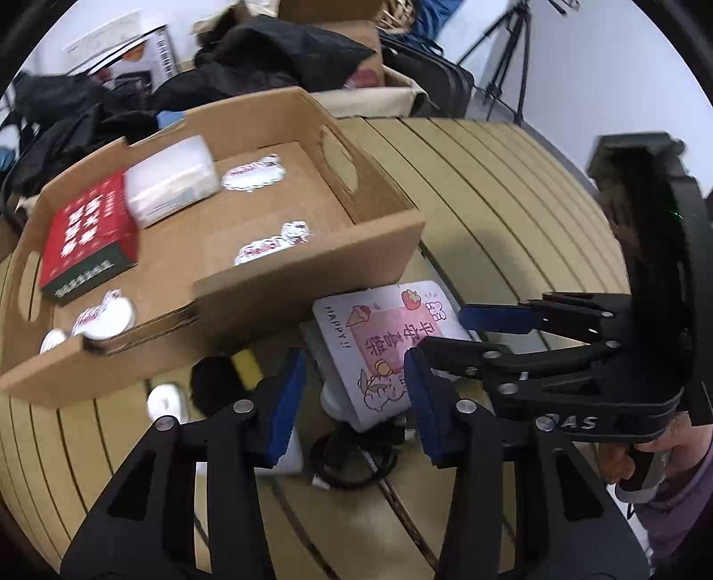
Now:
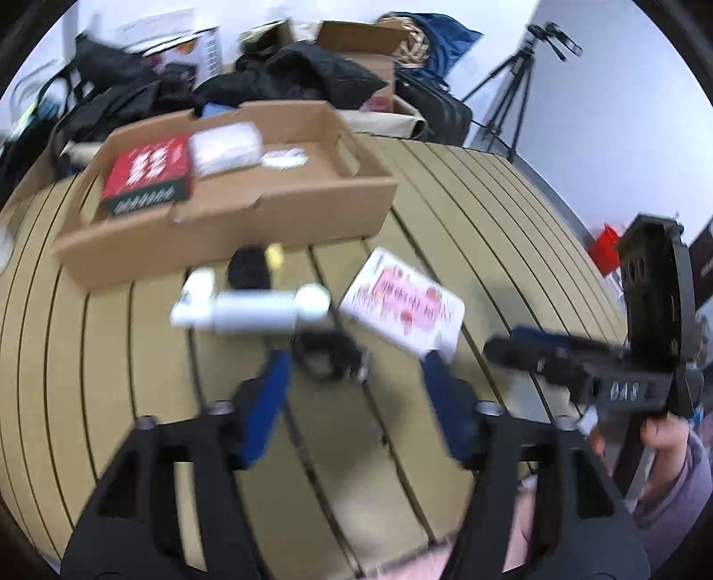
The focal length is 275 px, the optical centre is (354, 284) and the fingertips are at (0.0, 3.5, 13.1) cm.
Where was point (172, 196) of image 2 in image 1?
[111, 268]
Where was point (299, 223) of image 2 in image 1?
[279, 300]
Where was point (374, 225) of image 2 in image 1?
[393, 271]
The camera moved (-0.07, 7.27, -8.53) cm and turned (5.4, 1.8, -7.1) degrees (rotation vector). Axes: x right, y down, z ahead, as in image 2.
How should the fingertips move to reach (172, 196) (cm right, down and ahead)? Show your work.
Match in image 1: (111, 268)
Lens distortion: too large to triangulate
Depth by eye ~ 24.0 cm
Right of the camera ~ -19.8 cm
Down from the camera ~ -9.5 cm
From the fingertips = (right, down, depth) - fingertips = (-19.8, -9.5, 24.0) - (0.0, 3.5, 13.1) = (-19.8, -13.0, 10.9) cm
Is that point where the fingertips would close? no
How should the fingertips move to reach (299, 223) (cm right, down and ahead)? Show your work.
Match in image 1: (279, 300)
Lens distortion: small
Corrected for the turn = (279, 300) rotated by (-5.4, -1.8, 7.1) degrees = (266, 316)
Shift in y = 316 - 223 = 93 px
Pixels from centre = 316 - 284 = 32 px
Depth = (focal length * move down - pixels from centre * move ahead) / shift = (275 * 7.27 - 32 * (-8.53)) / 93 = (1999.25 - (-272.96)) / 93 = 2272.21 / 93 = 24.4 cm
Right of the camera ~ -5.0 cm
Down from the camera ~ -5.6 cm
From the fingertips = (right, down, depth) - fingertips = (-5.0, -5.6, 24.4) - (0.0, 3.5, 13.1) = (-5.0, -9.1, 11.3) cm
Is that point where the fingertips would close? no
